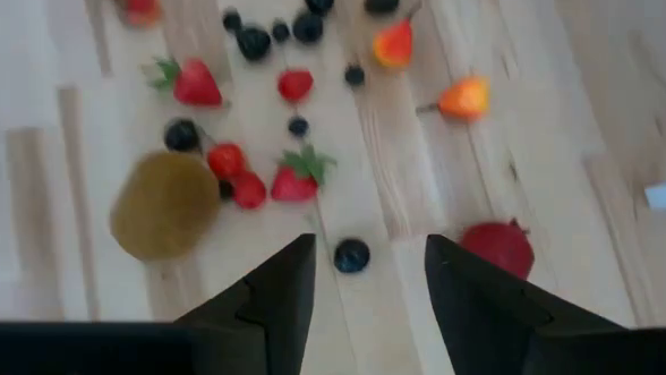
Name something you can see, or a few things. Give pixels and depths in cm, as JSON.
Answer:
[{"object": "kiwi", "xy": [164, 203], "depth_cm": 22.9}, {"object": "dark berry", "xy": [351, 254], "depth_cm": 24.9}]

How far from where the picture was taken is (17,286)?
0.263 m

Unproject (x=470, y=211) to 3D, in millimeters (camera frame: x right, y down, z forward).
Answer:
(100, 17, 268)

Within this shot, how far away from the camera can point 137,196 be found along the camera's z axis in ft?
0.743

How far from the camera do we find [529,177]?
0.270 m

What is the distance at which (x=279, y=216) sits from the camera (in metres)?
0.268

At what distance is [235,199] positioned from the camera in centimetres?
25.5

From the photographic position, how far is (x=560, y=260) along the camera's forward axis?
262mm

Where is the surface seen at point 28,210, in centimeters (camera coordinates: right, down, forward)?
(-22.3, 1.7, 27.1)

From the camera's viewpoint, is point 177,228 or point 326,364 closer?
point 177,228

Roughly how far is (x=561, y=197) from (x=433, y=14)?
170 millimetres

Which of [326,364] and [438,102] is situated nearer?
[326,364]

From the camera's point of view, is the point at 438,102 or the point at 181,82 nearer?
the point at 181,82

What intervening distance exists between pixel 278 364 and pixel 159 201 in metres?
0.187

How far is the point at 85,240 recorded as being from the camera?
267mm

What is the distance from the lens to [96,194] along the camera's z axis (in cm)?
27.2

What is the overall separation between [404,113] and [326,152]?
66 mm

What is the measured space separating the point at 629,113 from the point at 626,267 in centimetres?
11.6
